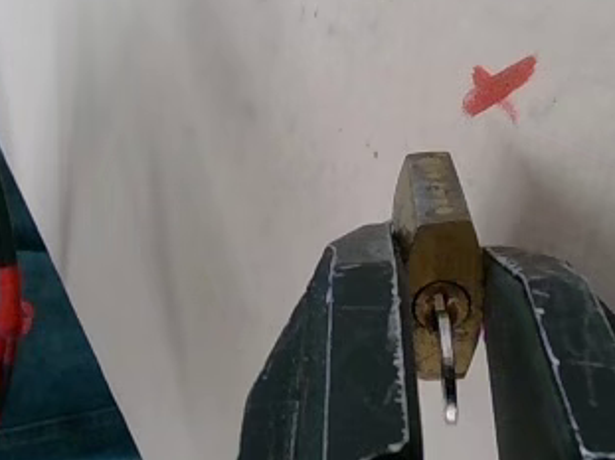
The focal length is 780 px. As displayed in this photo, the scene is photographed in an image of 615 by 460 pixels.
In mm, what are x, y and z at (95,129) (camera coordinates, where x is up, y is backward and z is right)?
(39, -307, -80)

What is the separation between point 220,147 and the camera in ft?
0.69

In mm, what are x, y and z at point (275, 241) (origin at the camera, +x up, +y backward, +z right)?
(-3, -186, -7)

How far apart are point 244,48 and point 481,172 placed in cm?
8.9

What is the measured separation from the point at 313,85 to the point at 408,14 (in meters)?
0.03

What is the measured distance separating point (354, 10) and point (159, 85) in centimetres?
10.7

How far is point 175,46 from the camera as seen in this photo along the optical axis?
23.3cm

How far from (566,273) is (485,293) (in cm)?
1.5

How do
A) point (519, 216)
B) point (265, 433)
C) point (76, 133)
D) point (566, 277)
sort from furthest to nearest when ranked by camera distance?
point (76, 133)
point (519, 216)
point (566, 277)
point (265, 433)

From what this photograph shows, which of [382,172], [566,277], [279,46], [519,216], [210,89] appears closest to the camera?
[566,277]

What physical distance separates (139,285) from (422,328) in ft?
0.60

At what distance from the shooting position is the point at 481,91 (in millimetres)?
124

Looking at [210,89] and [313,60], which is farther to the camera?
[210,89]

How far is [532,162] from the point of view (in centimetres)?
11.4

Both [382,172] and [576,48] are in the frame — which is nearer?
[576,48]

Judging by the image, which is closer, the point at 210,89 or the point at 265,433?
the point at 265,433

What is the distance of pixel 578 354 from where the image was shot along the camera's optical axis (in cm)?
7.4

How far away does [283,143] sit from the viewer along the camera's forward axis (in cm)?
17.9

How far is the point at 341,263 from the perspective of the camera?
3.57 inches

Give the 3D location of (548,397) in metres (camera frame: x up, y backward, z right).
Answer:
(-0.015, -0.069, 0.022)

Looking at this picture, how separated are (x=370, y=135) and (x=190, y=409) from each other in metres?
0.13

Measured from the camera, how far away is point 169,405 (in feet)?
0.84

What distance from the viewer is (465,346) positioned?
0.11 metres
